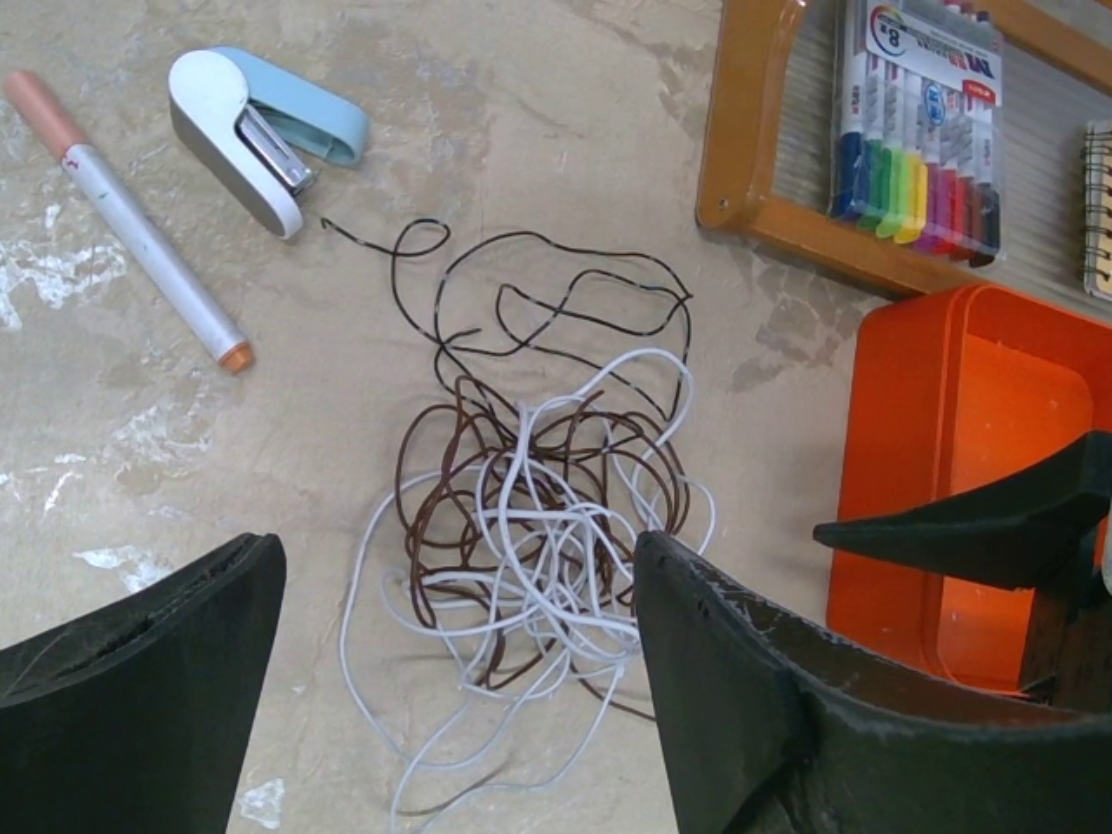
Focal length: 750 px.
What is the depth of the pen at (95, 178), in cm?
25.1
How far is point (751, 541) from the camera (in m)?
0.354
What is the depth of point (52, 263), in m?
0.260
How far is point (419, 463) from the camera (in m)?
0.301
